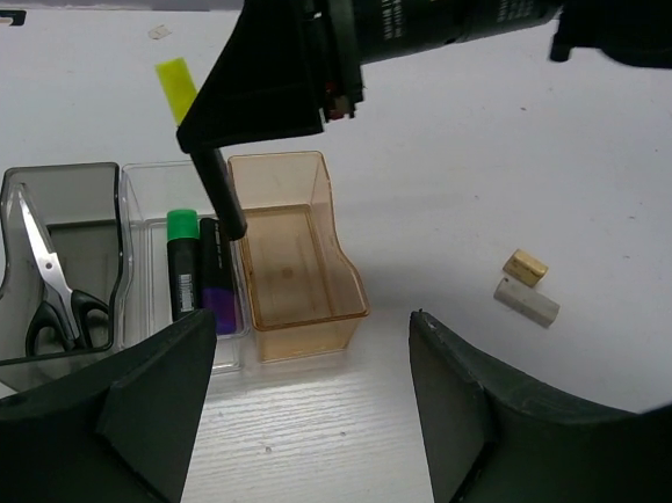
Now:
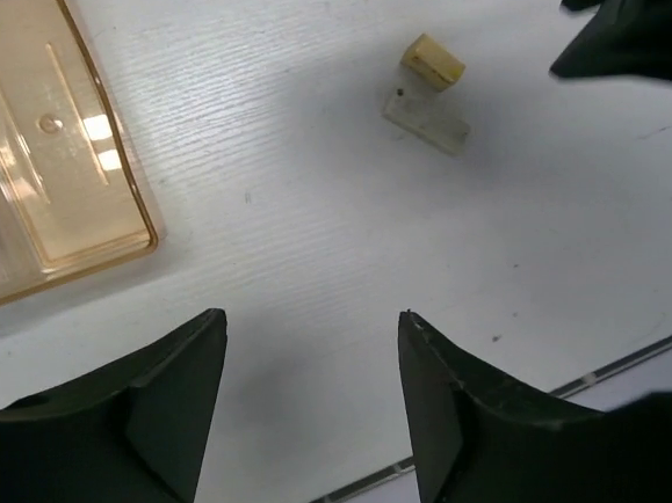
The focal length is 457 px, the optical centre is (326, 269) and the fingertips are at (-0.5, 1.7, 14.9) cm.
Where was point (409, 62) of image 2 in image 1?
[509, 266]
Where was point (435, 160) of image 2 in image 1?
[534, 328]
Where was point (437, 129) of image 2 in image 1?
[535, 304]
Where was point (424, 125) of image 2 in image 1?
[525, 300]
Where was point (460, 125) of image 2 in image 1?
[551, 304]
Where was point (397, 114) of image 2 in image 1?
[505, 291]
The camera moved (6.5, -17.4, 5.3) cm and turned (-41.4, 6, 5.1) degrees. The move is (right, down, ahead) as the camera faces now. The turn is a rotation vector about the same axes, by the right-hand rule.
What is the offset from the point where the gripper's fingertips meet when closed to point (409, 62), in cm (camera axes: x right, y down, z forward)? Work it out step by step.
Match in image 1: (509, 266)
Lens distortion: small
With the camera's turn undone = (509, 266) rotated by (41.4, -6, -5.1) degrees = (487, -152)
Parallax in y = -152 - 62 = -214 px
Pixels from centre = -152 - 269 = -421 px
Depth = (focal length · move down - pixels from centre · move ahead) / parallax = (457 · (-17.4) - (-421) · 5.3) / (-214) = (-7951.8 - (-2231.3)) / (-214) = -5720.5 / (-214) = 26.7 cm
Right of the camera ≈ 4.9 cm
Down from the camera ≈ -12.3 cm
Offset = (right, down, depth) - fingertips = (4.9, -12.3, 26.7) - (-0.5, 1.7, 14.9) = (5.4, -14.0, 11.8) cm
Is that point where the fingertips would close? no
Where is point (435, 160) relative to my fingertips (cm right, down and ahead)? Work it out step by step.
Match in image 1: (534, 328)
Lens distortion: small
With the camera's turn undone = (534, 328) rotated by (41.4, -6, -5.1) degrees = (502, -56)
Parallax in y = -56 - 160 = -216 px
Pixels from centre = -56 - 269 = -325 px
Depth = (focal length · move down - pixels from centre · move ahead) / parallax = (457 · (-17.4) - (-325) · 5.3) / (-216) = (-7951.8 - (-1722.5)) / (-216) = -6229.3 / (-216) = 28.8 cm
Right of the camera = (x - centre x) · depth / focal length = (435 - 326) · 28.8 / 457 = 6.9 cm
Down from the camera = (y - centre y) · depth / focal length = (160 - 269) · 28.8 / 457 = -6.9 cm
Offset = (right, down, depth) - fingertips = (6.9, -6.9, 28.8) - (-0.5, 1.7, 14.9) = (7.4, -8.6, 13.9) cm
Is that point where the fingertips would close? no
